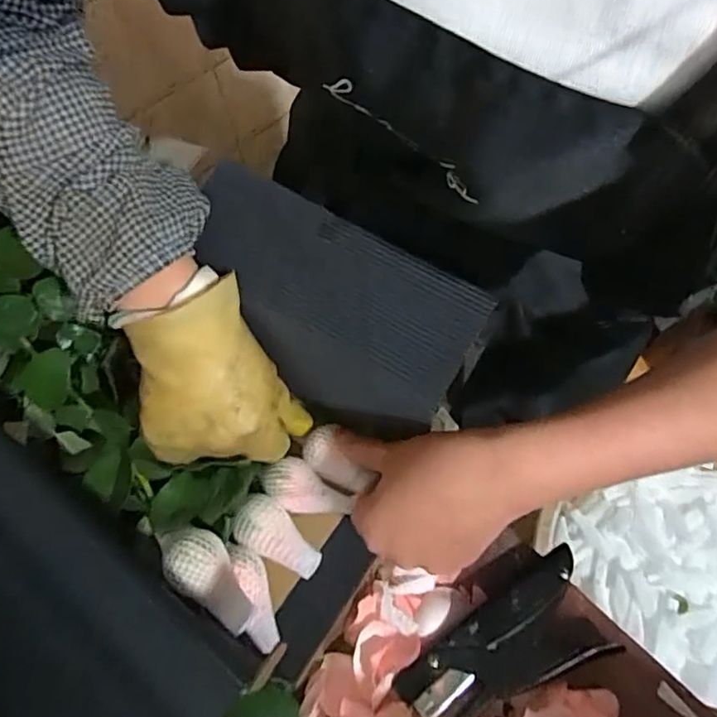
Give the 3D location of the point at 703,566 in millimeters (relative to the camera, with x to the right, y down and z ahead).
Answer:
(552, 323, 963)

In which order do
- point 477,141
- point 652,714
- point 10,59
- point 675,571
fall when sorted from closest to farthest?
point 477,141 → point 10,59 → point 652,714 → point 675,571

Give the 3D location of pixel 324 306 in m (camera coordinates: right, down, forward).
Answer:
(-0.021, -0.036, 0.373)

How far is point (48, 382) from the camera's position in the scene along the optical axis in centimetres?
43.0

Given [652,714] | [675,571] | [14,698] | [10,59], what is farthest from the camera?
[675,571]

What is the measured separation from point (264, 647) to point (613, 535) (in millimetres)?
787

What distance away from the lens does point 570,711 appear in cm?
40.8

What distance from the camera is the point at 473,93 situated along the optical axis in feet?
0.643

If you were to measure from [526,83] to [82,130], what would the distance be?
0.855 feet

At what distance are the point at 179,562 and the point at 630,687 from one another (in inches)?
12.35

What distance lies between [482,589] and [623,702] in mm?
111

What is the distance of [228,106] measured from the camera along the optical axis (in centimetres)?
137.3

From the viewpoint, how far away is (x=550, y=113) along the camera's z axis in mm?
188

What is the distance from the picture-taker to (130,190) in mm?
329

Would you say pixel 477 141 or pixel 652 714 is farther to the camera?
pixel 652 714

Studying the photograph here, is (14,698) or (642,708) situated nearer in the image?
(14,698)

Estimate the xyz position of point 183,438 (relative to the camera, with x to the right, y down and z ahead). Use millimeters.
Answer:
(-105, 44, 362)

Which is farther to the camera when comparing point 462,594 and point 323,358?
point 462,594

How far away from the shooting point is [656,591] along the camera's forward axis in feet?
3.121

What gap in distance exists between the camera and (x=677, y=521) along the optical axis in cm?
99.6

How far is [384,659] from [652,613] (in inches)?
27.53

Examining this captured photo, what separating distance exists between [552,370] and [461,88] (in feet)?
1.006

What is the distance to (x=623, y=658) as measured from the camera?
42.9cm
